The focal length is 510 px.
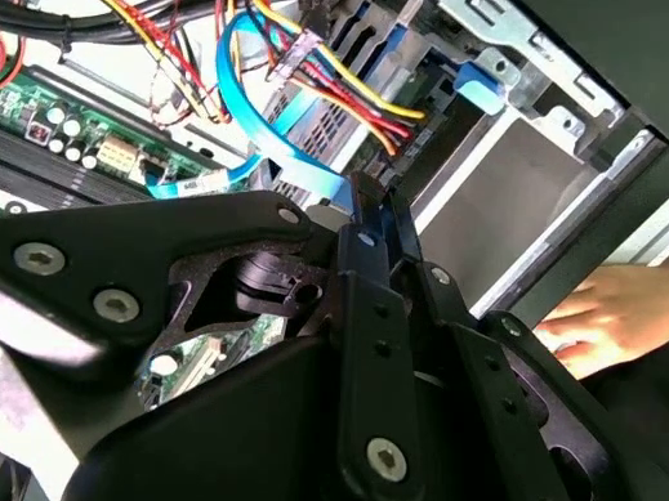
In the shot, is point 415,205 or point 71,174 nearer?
point 415,205

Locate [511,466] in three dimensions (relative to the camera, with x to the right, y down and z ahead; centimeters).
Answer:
(2.5, 3.1, 7.2)

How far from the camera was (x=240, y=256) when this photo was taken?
0.347ft

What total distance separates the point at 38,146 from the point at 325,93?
0.671 ft

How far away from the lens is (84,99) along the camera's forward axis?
284 mm

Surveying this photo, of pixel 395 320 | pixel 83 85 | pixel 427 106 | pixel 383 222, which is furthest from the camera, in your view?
pixel 83 85

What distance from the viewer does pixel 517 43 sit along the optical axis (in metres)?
0.148

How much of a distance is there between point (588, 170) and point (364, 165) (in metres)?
0.085

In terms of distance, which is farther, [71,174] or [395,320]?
[71,174]

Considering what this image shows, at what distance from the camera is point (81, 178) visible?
0.977 feet

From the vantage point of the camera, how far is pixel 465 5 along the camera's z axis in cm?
14.0

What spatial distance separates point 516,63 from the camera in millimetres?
167

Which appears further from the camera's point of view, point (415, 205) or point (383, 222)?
point (415, 205)

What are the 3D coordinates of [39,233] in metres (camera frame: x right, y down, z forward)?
(-0.043, -0.002, 0.074)

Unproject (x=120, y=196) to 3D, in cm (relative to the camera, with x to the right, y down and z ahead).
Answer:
(-13.0, -3.3, 31.0)

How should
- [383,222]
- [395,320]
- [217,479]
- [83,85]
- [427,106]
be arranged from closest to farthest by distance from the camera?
[217,479] < [395,320] < [383,222] < [427,106] < [83,85]

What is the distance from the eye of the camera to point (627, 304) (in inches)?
17.22

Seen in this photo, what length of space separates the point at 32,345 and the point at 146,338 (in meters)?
0.014

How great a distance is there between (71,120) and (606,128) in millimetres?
264

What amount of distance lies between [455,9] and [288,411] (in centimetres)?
11.9

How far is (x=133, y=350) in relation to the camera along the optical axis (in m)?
0.068

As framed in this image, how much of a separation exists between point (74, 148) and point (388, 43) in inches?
7.46

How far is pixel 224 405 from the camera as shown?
0.070 m
